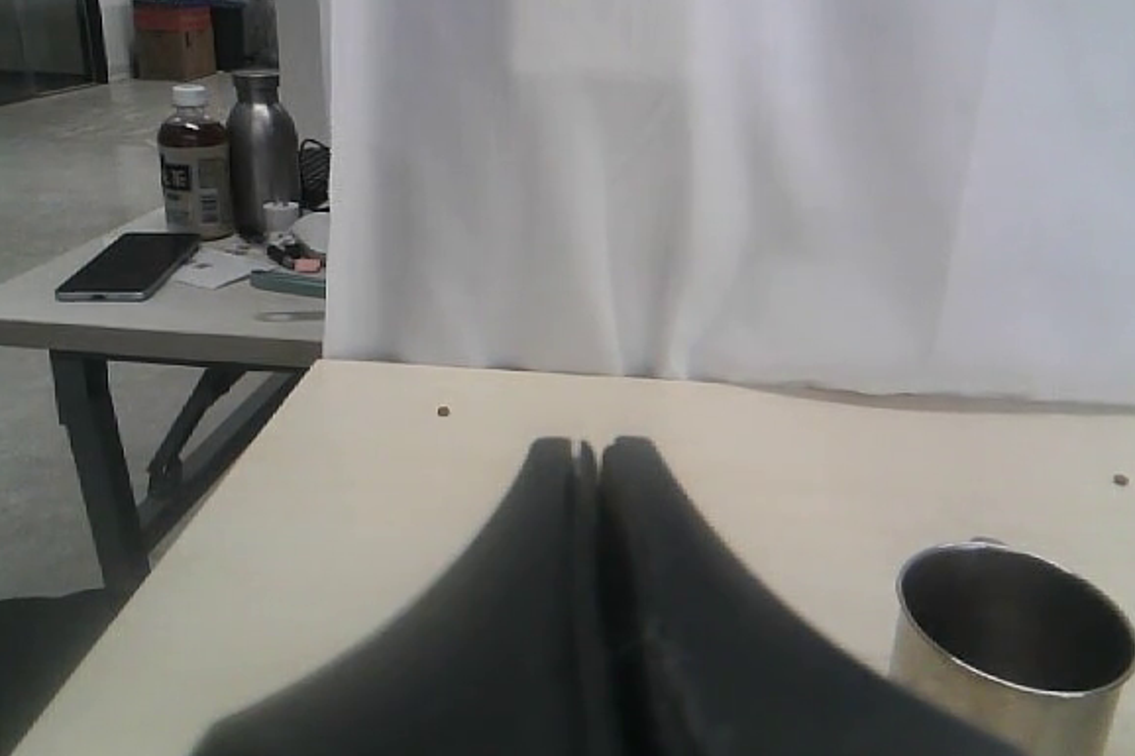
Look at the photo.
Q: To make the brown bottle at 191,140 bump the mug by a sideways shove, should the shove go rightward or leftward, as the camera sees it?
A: rightward
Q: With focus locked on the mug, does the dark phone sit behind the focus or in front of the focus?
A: behind the focus
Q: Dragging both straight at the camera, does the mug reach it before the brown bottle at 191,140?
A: yes
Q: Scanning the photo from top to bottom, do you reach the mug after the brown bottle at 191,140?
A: yes
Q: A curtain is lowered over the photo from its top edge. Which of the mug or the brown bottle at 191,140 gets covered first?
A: the brown bottle
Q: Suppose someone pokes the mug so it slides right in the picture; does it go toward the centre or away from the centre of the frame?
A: away from the centre
